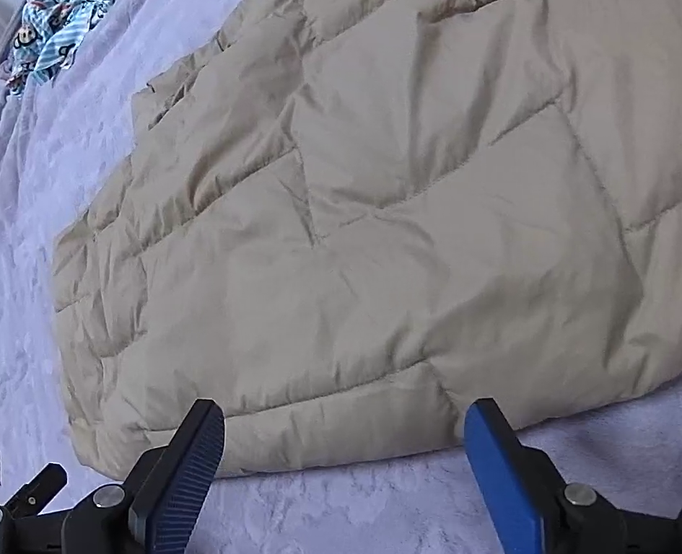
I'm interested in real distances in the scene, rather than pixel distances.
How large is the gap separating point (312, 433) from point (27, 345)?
67.1cm

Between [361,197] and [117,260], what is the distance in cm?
21.5

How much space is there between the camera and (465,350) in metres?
0.170

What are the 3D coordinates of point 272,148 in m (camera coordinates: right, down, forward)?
(-0.037, -0.070, 0.235)

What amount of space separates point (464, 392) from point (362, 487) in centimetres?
9.2

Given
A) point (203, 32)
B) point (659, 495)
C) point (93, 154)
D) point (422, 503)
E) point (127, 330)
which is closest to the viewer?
point (659, 495)

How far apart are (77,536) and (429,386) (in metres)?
0.144

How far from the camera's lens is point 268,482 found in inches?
10.36

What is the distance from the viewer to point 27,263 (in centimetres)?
64.7

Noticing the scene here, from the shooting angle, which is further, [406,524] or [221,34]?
[221,34]

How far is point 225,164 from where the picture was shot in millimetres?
248

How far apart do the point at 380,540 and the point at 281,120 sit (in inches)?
9.18

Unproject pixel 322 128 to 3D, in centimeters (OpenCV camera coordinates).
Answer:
(-1.0, -7.7, 22.1)

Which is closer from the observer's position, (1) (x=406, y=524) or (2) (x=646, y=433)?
(2) (x=646, y=433)

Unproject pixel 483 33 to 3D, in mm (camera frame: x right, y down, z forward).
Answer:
(66, -115, 179)

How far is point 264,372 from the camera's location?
0.707 ft

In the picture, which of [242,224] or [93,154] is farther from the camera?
[93,154]

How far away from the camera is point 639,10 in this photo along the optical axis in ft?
0.476

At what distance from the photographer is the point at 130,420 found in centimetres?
28.6

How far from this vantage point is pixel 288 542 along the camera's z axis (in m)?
0.236

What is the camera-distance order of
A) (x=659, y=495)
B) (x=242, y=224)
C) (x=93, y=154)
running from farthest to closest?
(x=93, y=154), (x=242, y=224), (x=659, y=495)

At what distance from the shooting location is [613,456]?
0.463 feet

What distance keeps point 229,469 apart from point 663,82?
30.6 cm
